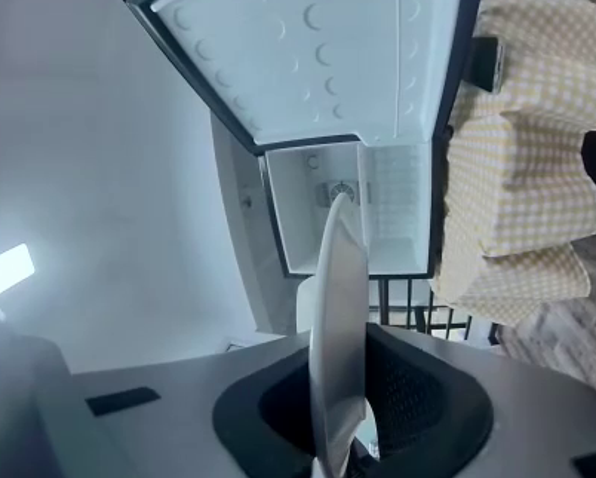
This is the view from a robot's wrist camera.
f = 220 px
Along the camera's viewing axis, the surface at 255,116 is 42 centimeters out.
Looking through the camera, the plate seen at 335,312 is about 9 centimeters away.
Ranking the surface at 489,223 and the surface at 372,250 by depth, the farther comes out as the surface at 372,250.
